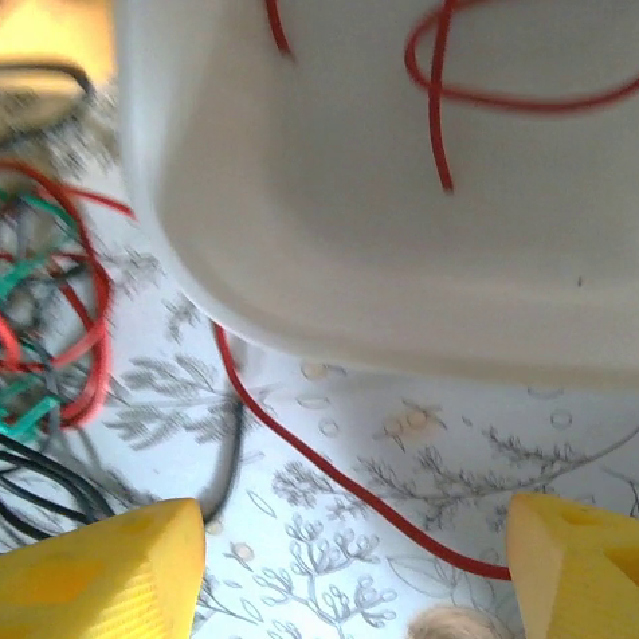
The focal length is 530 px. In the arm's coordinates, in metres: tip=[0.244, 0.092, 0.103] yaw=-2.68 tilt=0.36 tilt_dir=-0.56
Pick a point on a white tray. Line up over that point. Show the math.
White tray: pixel (596, 251)
Spot straight below the gripper: (402, 390)
Error right in the picture ≈ 0.061 m
Error up in the picture ≈ 0.046 m
Picture right, in the arm's axes = (cos(yaw), sin(yaw)) = (cos(-2.68), sin(-2.68)) = (-0.895, -0.445)
Picture up, in the arm's axes = (-sin(yaw), cos(yaw)) = (0.445, -0.895)
Move = error right × picture right + error up × picture up = 0.061 × (-0.895, -0.445) + 0.046 × (0.445, -0.895) = (-0.034, -0.068) m
Target = tip + move = (0.244, 0.092) + (-0.034, -0.068) = (0.210, 0.024) m
Distance to move = √((-0.034)² + (-0.068)²) = 0.076 m
Already lined up (within 0.02 m)? 0.076 ≥ 0.02, so no
